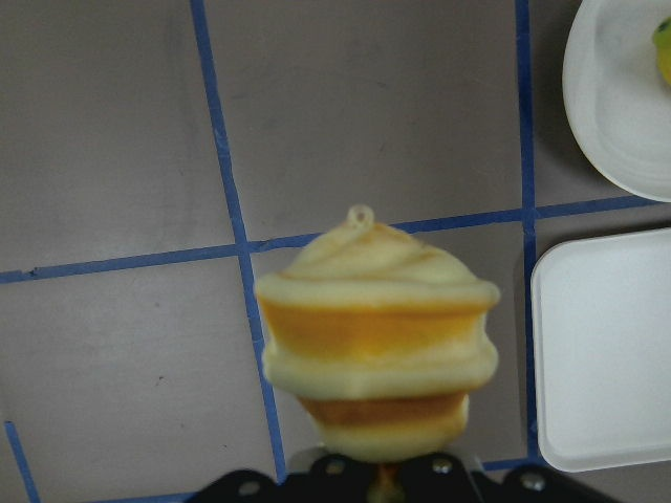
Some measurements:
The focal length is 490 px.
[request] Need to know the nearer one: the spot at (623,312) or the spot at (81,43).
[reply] The spot at (81,43).
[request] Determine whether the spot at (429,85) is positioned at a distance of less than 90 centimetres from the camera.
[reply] Yes.
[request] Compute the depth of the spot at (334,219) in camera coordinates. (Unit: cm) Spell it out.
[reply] Forty centimetres.
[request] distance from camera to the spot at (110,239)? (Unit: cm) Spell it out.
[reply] Forty centimetres.
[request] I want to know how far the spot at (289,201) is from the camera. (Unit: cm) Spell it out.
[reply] Forty centimetres.
